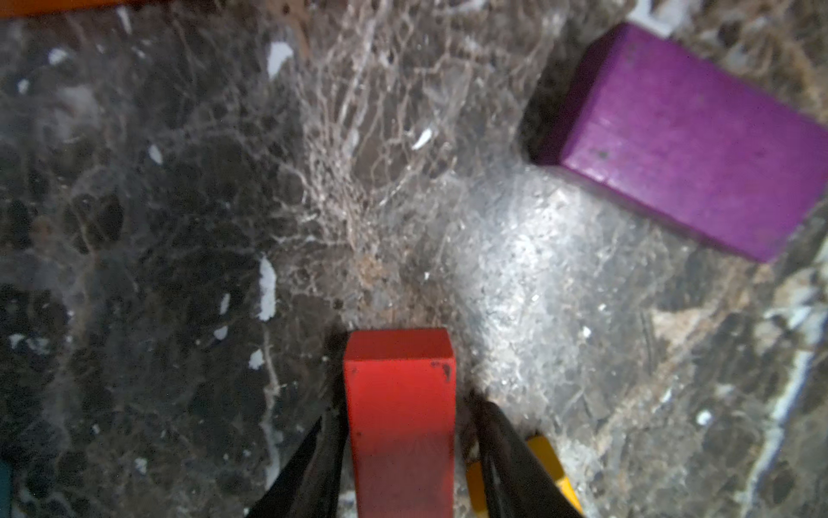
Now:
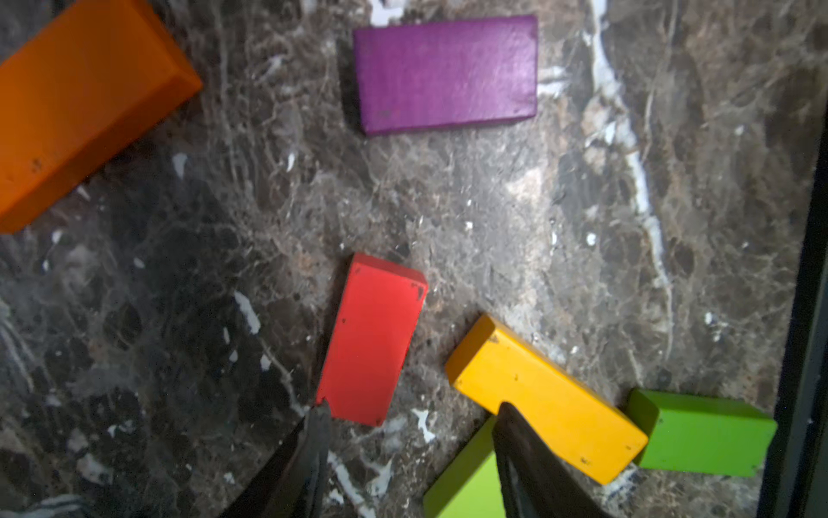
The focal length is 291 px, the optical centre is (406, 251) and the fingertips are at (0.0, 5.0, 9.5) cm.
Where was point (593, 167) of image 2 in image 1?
[757, 343]
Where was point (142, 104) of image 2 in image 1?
out of view
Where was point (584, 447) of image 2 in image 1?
out of view
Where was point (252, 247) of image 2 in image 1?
[315, 216]
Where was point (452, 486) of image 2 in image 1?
out of view
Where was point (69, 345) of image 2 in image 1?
[7, 207]
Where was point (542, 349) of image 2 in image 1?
[580, 503]
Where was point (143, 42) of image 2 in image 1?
out of view
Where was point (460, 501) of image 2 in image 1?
out of view
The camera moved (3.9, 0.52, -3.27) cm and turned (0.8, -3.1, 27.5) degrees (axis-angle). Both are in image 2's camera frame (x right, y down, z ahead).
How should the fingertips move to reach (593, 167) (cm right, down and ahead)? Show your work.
Same point in image 1: (757, 343)
Lens distortion: small
Without the rotation = (757, 343) rotated by (-0.8, 3.1, -27.5) degrees = (803, 165)
Shift in x = 803 - 593 = 210 px
Pixels from centre = 803 - 406 = 397 px
Depth = (focal length * move right - pixels from centre * move ahead) / shift = (291 * 3.9 - 397 * (-3.27)) / 210 = (1134.9 - (-1298.19)) / 210 = 2433.09 / 210 = 11.6 cm
Right of the camera: about 7.5 cm
Down from the camera: about -3.2 cm
From the fingertips = (right, down, depth) - fingertips = (7.5, -3.2, 11.6) - (0.0, 5.0, 9.5) = (7.5, -8.2, 2.1) cm
Would closing now pinch that exact spot? no
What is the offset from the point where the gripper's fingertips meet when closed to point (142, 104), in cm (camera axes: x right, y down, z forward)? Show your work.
Same point in image 1: out of view, so can't triangulate
Estimated depth: about 9.1 cm
Right of the camera: about -8.3 cm
Down from the camera: about -4.3 cm
From the fingertips = (right, down, depth) - fingertips = (-8.3, -4.3, 9.1) - (0.0, 5.0, 9.5) = (-8.3, -9.3, -0.4) cm
Would closing now pinch that exact spot? no
